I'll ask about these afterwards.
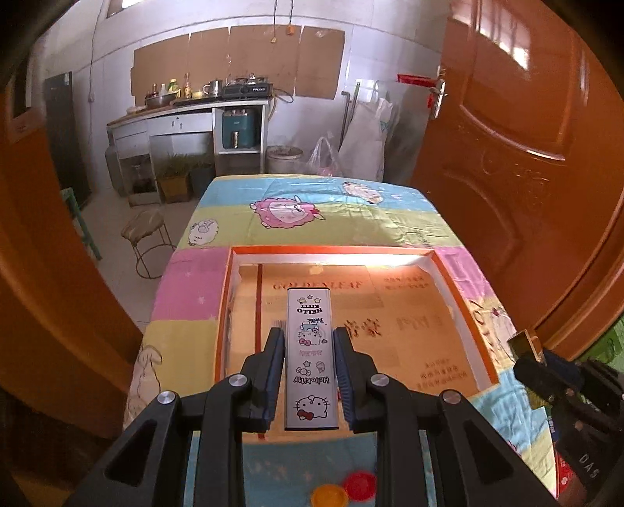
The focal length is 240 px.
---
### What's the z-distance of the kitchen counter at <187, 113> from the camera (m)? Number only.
1.121

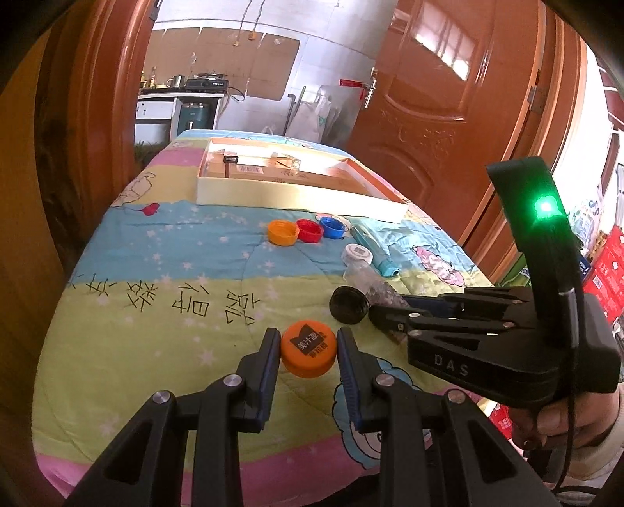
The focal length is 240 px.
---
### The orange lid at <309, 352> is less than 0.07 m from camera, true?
no

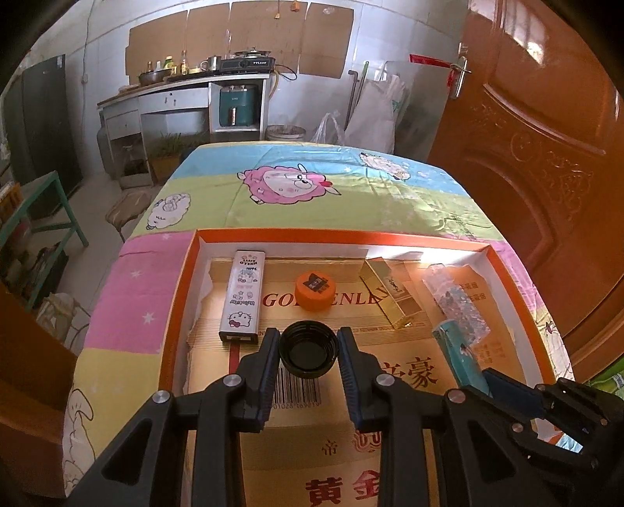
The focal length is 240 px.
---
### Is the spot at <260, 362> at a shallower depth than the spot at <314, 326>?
yes

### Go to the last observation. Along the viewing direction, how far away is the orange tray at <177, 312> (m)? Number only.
0.132

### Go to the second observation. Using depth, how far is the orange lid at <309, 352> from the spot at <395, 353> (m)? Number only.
0.084

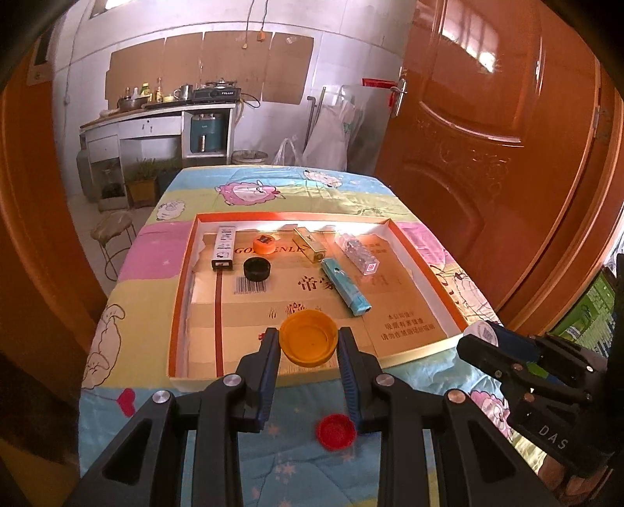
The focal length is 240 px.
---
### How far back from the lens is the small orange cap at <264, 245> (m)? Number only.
0.295

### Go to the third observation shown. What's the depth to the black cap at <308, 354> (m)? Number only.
0.120

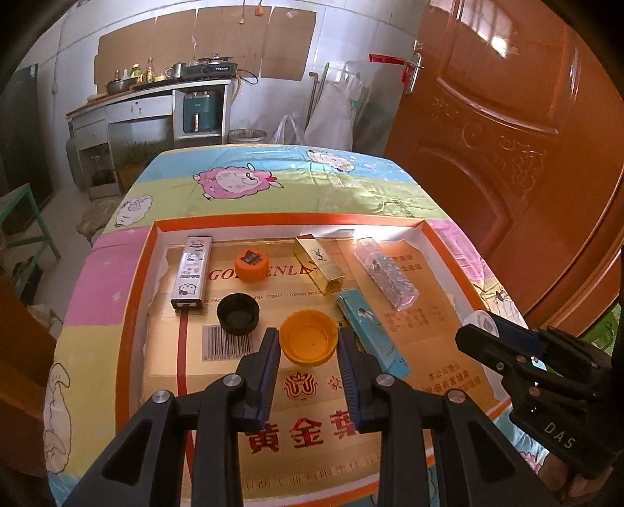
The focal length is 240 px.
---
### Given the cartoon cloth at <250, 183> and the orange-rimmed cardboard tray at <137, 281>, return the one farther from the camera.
cartoon cloth

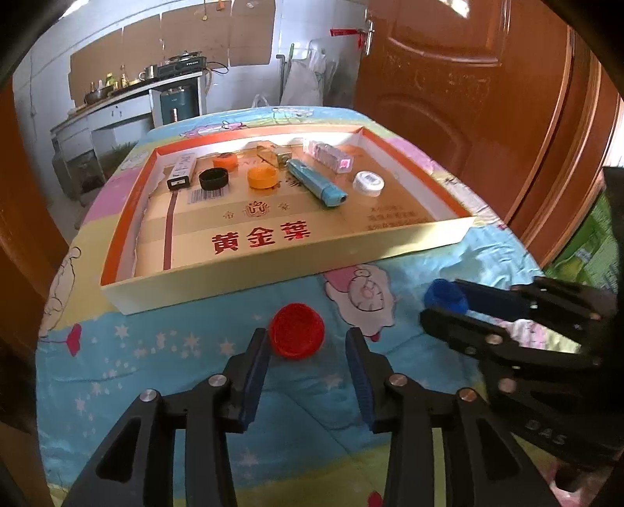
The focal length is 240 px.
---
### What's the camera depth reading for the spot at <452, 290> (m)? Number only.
0.132

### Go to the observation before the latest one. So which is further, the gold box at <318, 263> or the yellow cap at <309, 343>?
gold box

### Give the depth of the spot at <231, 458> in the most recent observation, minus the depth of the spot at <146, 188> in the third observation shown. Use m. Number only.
-1.311

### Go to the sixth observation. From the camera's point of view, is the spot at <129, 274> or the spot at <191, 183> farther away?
spot at <191, 183>

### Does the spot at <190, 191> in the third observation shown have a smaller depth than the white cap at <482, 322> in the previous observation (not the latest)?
no

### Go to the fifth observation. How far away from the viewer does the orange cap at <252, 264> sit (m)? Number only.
0.196

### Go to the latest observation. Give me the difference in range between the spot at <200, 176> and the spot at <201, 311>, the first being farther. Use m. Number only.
0.068

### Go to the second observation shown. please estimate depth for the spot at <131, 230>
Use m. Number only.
0.177

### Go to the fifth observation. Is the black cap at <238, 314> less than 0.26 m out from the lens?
yes

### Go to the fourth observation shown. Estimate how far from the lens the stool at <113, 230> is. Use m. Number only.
0.838

